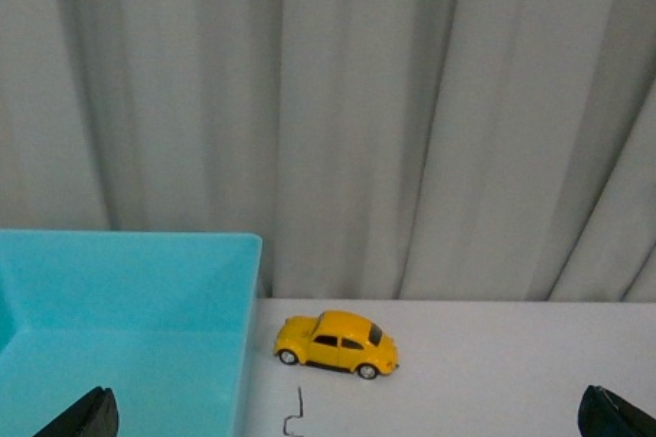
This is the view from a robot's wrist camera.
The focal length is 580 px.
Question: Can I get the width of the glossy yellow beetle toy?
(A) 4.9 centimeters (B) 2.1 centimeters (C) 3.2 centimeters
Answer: A

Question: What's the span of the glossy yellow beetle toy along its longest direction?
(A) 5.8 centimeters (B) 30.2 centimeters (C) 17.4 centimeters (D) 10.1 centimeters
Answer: D

